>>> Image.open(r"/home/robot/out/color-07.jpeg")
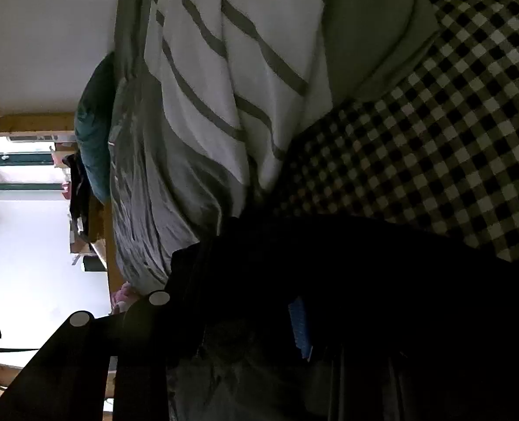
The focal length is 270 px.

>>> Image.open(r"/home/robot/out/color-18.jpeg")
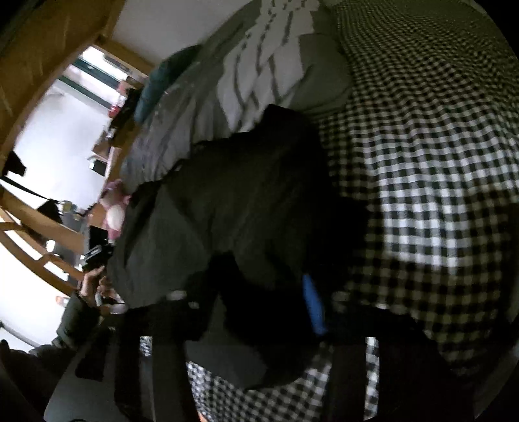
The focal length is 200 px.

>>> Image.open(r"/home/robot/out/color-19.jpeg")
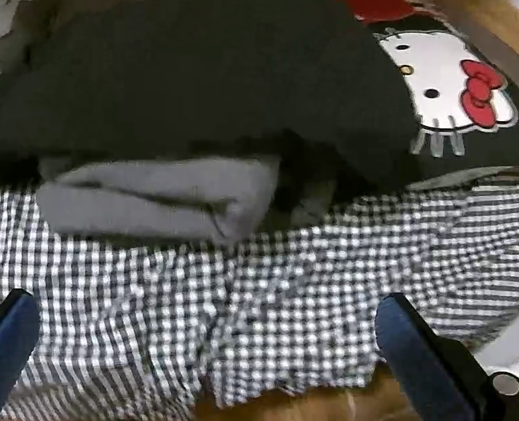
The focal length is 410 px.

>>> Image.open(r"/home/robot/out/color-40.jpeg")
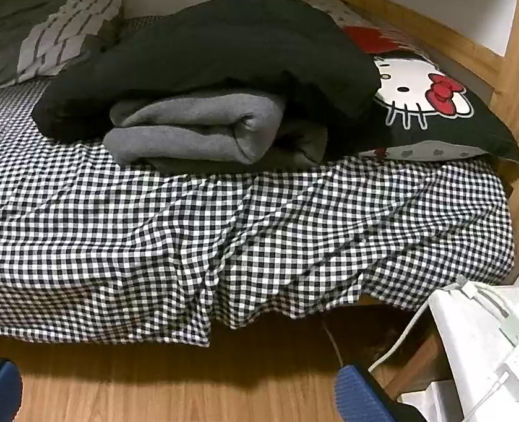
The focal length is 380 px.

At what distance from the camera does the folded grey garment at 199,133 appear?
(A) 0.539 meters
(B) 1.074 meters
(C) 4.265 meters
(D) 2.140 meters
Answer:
(A)
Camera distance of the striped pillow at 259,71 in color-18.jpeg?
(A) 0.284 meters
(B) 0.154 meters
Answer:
(A)
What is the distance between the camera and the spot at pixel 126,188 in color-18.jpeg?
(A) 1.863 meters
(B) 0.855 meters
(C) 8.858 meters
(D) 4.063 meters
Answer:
(B)
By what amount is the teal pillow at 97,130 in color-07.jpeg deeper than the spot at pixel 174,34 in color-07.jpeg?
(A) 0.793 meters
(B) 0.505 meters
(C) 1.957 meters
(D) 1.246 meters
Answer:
(B)
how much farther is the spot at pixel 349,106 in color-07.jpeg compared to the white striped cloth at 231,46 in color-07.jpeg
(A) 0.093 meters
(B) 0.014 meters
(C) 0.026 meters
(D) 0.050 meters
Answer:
(C)
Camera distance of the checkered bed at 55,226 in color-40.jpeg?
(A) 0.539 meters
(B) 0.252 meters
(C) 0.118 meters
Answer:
(A)
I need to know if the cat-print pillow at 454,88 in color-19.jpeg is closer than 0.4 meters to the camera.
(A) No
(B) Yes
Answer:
(A)
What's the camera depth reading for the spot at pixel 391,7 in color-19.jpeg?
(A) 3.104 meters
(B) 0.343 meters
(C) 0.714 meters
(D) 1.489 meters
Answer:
(C)
